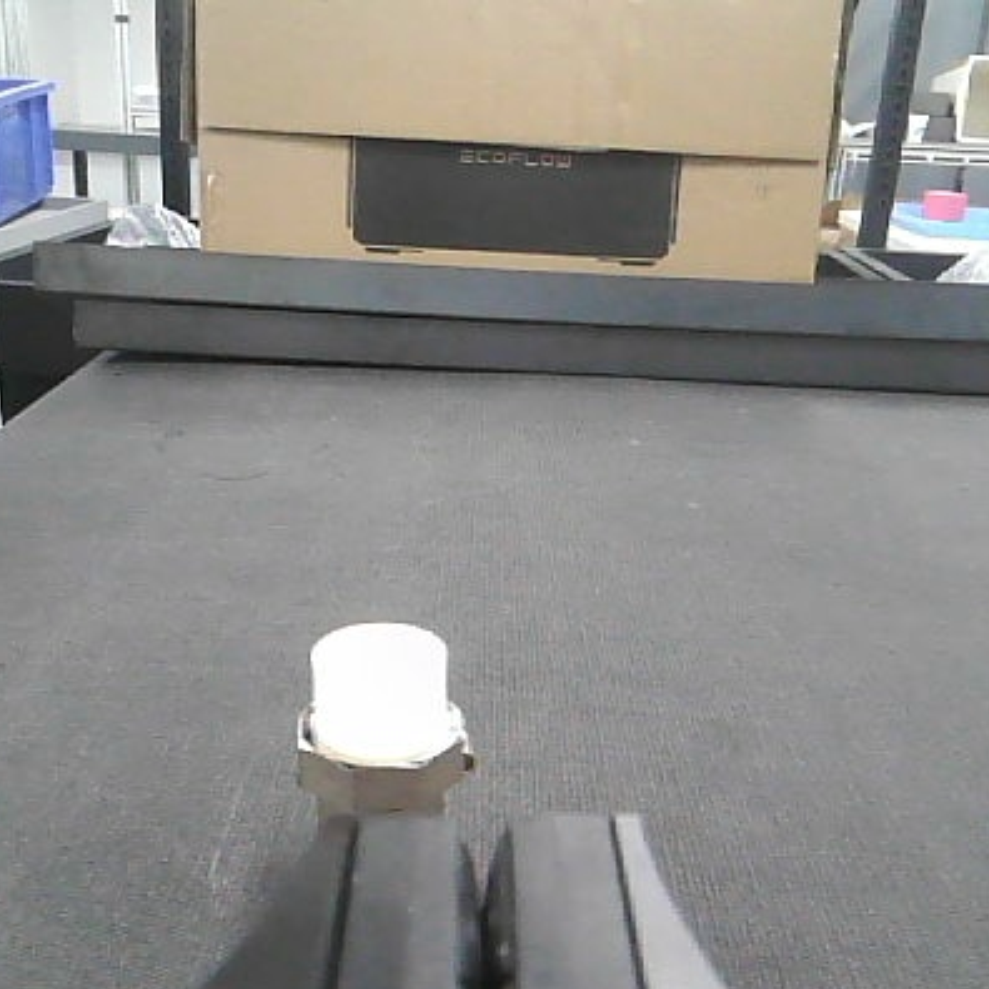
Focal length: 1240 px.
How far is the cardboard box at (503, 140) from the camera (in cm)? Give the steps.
Actual span ≈ 46.2 cm
Endpoints: (199, 140), (827, 140)
Span in pixels = 827 − 199 = 628 px
Distance from the camera = focal length × actual span ÷ span in pixels = 1240 × 46.2 ÷ 628 = 91.2 cm
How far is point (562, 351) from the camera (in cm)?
94.4
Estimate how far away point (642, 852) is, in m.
0.099
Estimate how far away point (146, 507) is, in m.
0.652
